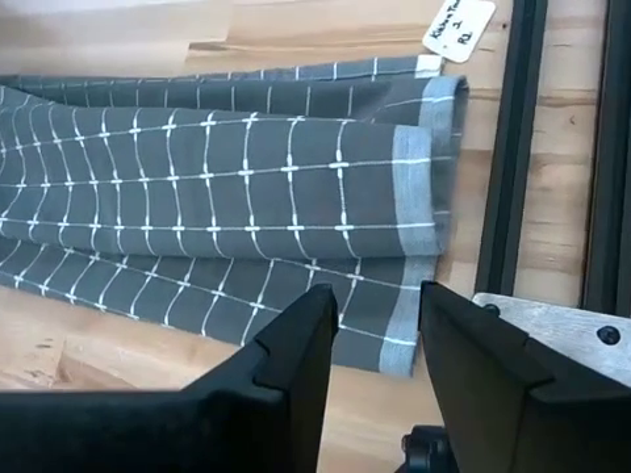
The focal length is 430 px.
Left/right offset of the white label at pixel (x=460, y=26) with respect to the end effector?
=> 7.8 cm right.
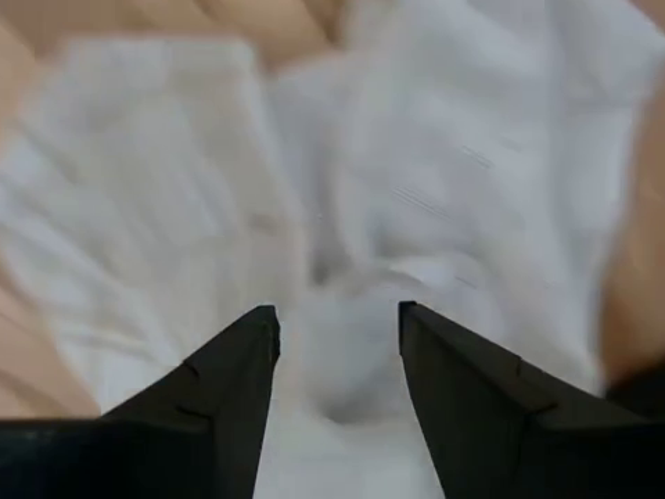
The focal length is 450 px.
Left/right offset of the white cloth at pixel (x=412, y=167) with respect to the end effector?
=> 3.1 cm right.
